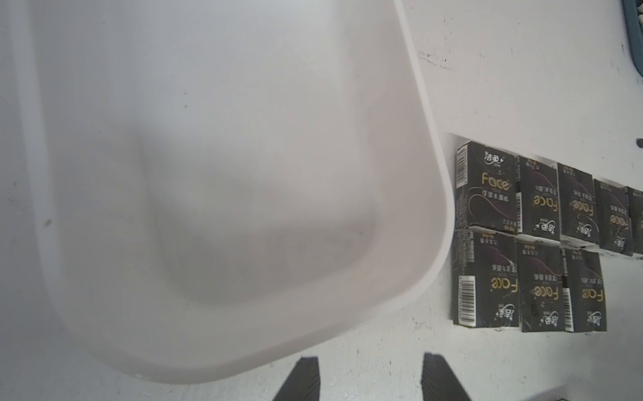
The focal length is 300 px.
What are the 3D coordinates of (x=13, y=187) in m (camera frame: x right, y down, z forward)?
(-0.147, -0.007, 0.158)

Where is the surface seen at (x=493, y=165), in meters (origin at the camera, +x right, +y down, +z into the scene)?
(0.139, -0.027, 0.231)

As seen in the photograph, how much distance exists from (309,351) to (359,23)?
0.683 feet

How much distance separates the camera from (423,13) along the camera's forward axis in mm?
262

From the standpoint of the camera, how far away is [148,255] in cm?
16.9

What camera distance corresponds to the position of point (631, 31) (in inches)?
14.51

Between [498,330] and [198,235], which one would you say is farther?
[498,330]

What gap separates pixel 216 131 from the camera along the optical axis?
18.8 cm

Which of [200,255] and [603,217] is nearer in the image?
[200,255]

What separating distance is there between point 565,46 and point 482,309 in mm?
322

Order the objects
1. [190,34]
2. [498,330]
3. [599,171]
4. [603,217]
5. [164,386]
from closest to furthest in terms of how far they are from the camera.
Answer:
[164,386], [190,34], [498,330], [603,217], [599,171]

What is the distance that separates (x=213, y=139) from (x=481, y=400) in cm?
25.1

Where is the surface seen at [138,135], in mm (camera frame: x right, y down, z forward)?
(-101, -35, 176)

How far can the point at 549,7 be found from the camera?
327 millimetres

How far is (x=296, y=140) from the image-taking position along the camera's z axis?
202 millimetres

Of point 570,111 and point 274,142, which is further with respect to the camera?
point 570,111

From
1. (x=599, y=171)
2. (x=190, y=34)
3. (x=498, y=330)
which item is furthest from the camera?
(x=599, y=171)

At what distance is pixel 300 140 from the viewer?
0.203m

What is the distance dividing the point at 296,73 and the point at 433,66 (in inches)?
5.06

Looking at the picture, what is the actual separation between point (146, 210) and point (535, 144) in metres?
0.330

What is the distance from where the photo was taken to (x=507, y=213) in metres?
0.225

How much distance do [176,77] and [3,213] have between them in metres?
0.102

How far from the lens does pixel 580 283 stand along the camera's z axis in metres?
0.237
